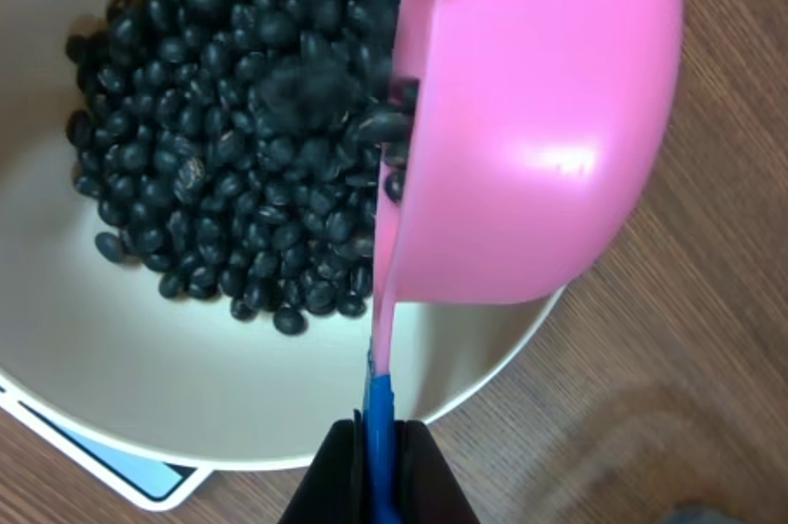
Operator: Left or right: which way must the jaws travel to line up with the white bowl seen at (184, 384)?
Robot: It's left for the white bowl seen at (184, 384).
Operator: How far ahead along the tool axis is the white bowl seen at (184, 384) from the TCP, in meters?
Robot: About 0.053 m along the axis.
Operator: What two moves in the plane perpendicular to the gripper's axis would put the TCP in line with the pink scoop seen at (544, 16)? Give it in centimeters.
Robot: Shift 2.3 cm to the right and 6.7 cm up.
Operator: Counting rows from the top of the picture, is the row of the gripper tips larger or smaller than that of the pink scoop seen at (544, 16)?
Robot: The row number is larger for the gripper tips.
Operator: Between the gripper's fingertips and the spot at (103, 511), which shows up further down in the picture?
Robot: In the picture, the spot at (103, 511) appears further down.
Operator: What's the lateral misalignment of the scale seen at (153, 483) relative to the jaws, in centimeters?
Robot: 9.1 cm to the left.
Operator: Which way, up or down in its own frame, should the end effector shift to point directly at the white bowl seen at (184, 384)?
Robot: Shift down.
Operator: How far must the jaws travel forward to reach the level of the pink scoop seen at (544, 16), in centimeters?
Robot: 1.5 cm more.
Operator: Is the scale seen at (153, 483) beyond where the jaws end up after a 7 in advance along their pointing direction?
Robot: No.
